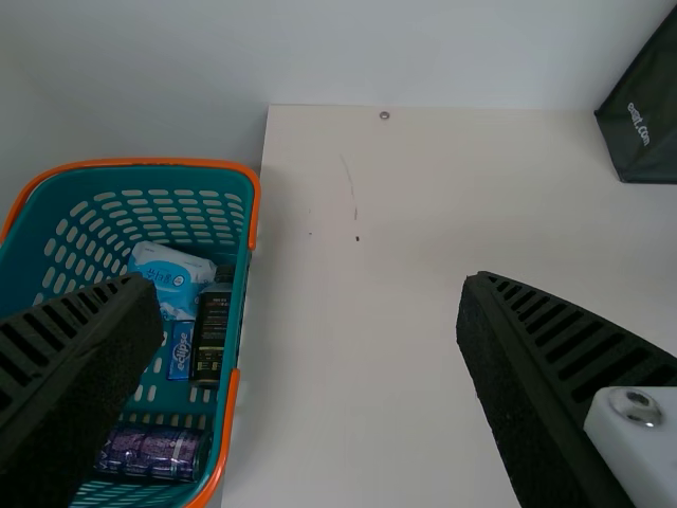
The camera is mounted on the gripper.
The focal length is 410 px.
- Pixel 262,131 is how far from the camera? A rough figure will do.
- The distance between the lens and pixel 262,131 is 658 millimeters.
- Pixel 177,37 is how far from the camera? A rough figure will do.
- The distance between the lens and pixel 177,37 is 520 millimeters.
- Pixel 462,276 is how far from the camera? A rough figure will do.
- The distance between the lens and pixel 462,276 is 480 millimeters.
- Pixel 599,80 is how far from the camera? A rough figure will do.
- The distance between the lens and pixel 599,80 is 557 millimeters.
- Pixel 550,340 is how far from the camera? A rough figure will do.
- The distance between the lens and pixel 550,340 is 85 millimeters.
